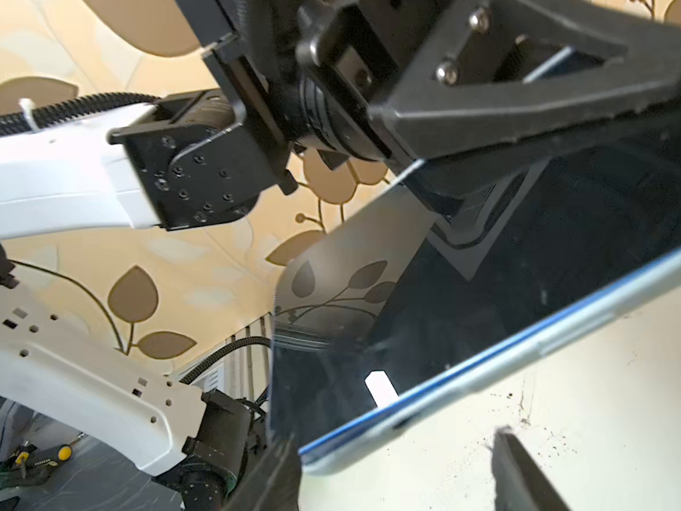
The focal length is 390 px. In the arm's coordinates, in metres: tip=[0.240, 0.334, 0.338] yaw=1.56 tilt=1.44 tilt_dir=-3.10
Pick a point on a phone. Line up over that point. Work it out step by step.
Phone: at (518, 242)
Where the gripper would land: below the picture
Error right in the picture ≈ 0.044 m
Error up in the picture ≈ 0.032 m
Picture right, in the arm's axes = (cos(yaw), sin(yaw)) = (cos(1.56), sin(1.56)) = (0.011, 1.000)
Picture up, in the arm's axes = (-sin(yaw), cos(yaw)) = (-1.000, 0.011)
Move = error right · picture right + error up · picture up = 0.044 · (0.011, 1.000) + 0.032 · (-1.000, 0.011) = (-0.032, 0.044) m
New position = tip + move = (0.240, 0.334) + (-0.032, 0.044) = (0.208, 0.378) m
Length of the move = √((-0.032)² + 0.044²) = 0.054 m
Lined up already (within 0.02 m)? 0.054 ≥ 0.02, so no
